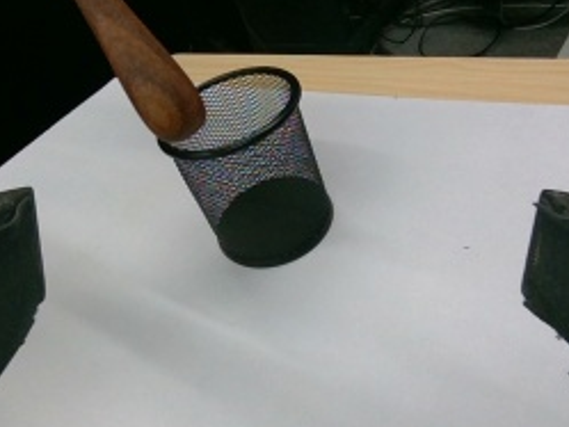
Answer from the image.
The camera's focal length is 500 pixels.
**open gripper how much for the cup at (254, 167)?**
0.074 metres

**Determine the length of the cup at (254, 167).**
0.127 metres

**How far into the scene is the cup at (254, 167), counting from the camera?**
0.272 metres

